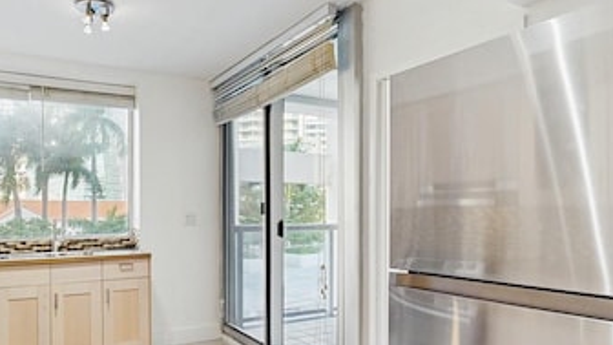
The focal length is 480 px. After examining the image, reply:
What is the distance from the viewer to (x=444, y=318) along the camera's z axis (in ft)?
4.08

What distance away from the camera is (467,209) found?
1.23 meters

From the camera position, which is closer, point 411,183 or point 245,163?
point 411,183

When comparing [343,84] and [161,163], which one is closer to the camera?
[343,84]

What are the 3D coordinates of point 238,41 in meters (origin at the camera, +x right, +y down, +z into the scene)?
(-0.51, -0.93, 3.49)

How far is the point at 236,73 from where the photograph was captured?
4.03m

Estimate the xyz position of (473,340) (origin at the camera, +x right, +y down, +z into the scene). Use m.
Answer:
(0.39, 0.40, 1.18)

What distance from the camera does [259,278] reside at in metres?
3.89

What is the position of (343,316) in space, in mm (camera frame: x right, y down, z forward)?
(203, 850, 2829)

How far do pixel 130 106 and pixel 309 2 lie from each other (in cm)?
202

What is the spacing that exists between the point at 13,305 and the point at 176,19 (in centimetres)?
225

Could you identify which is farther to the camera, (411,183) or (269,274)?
(269,274)

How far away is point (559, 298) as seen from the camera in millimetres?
1054

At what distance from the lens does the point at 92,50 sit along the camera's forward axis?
3551mm

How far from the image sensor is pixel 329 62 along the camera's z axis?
9.77ft

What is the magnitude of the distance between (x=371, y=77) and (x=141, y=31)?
62.0 inches

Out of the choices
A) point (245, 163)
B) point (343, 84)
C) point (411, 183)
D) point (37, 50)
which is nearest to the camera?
point (411, 183)

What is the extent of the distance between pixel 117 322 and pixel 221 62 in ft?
7.34

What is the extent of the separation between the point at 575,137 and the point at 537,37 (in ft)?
0.77

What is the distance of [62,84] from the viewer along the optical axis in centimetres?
382

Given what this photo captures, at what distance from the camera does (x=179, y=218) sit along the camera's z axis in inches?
168

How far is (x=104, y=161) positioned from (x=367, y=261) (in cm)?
256

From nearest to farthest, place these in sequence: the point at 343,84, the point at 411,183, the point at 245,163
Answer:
the point at 411,183
the point at 343,84
the point at 245,163
